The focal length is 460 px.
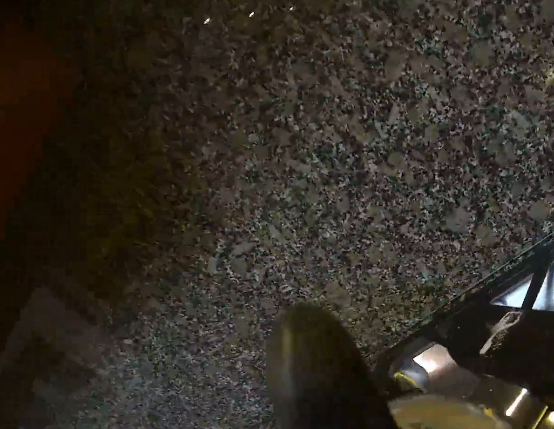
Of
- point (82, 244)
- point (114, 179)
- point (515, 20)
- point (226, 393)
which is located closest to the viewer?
point (515, 20)

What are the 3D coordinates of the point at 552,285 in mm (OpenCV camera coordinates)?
(228, 54, 340)

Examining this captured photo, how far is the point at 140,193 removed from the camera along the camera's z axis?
21.88 inches

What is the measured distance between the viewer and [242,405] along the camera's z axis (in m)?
0.676

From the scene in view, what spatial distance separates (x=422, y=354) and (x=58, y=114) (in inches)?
18.17

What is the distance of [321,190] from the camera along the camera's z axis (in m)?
0.493

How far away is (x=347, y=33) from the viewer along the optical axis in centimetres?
42.3

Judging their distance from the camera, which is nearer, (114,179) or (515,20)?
(515,20)

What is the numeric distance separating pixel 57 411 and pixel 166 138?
0.591 metres

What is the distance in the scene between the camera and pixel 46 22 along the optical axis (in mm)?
496

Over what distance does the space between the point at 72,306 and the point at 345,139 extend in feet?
1.516

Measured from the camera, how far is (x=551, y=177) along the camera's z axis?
1.361 ft

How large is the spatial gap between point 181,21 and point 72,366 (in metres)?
0.554

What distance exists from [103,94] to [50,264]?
26.1cm

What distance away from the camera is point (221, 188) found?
52.4 cm

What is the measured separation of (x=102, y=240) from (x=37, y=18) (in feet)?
0.850

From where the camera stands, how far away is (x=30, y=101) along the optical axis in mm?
451

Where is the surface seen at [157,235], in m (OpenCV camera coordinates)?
(-0.144, 0.023, 0.574)

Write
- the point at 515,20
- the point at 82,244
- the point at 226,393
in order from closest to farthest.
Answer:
the point at 515,20
the point at 82,244
the point at 226,393

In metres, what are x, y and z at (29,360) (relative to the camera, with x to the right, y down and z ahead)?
(-0.416, 0.230, 0.755)

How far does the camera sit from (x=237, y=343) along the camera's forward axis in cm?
62.0

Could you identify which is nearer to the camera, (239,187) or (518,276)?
(518,276)
